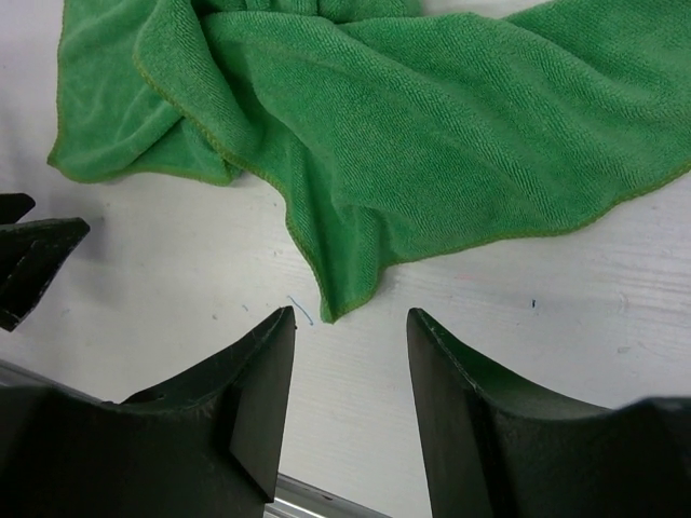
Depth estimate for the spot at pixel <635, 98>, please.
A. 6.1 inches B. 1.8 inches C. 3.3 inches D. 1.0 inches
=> A. 6.1 inches
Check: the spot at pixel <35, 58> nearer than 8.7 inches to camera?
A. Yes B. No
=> B. No
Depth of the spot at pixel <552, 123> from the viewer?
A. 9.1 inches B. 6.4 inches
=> B. 6.4 inches
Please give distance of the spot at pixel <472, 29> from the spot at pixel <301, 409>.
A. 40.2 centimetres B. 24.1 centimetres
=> B. 24.1 centimetres
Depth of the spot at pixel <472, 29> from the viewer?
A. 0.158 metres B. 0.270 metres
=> A. 0.158 metres
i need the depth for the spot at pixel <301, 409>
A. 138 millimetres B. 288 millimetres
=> B. 288 millimetres
